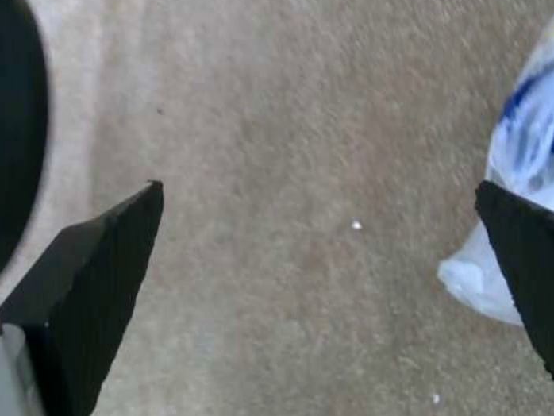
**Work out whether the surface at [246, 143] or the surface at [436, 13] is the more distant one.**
the surface at [246, 143]

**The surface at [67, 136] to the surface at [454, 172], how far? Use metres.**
0.436 m

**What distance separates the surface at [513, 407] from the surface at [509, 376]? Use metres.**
0.013 m

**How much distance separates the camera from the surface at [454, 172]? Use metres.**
0.261 m

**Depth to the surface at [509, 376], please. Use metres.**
0.223 m

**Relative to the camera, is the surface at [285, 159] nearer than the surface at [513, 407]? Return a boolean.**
false

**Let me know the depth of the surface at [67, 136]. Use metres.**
0.474 m

